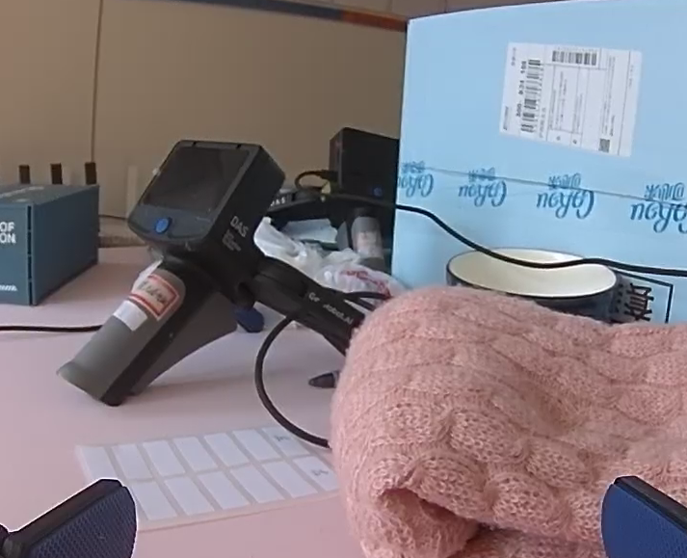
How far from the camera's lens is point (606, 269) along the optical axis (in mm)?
457

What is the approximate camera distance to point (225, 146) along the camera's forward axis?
452mm

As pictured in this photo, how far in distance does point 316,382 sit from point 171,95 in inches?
64.30

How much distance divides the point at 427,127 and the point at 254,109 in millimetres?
1525

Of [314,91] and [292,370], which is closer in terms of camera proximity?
[292,370]

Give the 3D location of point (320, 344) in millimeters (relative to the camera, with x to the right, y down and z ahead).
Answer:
(-18, 50, 550)

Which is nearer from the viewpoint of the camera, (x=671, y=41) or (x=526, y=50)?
(x=671, y=41)

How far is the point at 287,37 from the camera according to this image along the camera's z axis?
2.09 metres

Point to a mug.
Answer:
(533,278)

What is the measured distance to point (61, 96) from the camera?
1746 mm

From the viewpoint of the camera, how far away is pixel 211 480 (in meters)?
0.33

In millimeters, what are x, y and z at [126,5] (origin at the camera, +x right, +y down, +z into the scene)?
(-590, -744, 1796)

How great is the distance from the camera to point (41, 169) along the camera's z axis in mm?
1753

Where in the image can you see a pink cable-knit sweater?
[552, 438]

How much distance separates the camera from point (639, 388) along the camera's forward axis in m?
0.29

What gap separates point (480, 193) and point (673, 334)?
29.0 cm

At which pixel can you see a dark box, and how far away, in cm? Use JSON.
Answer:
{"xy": [17, 244], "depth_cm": 61.6}

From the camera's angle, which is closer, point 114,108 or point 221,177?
point 221,177

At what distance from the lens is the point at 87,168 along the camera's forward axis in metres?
1.82

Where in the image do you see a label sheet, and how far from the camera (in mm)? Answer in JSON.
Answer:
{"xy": [205, 466], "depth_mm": 344}

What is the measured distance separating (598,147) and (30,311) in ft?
1.60
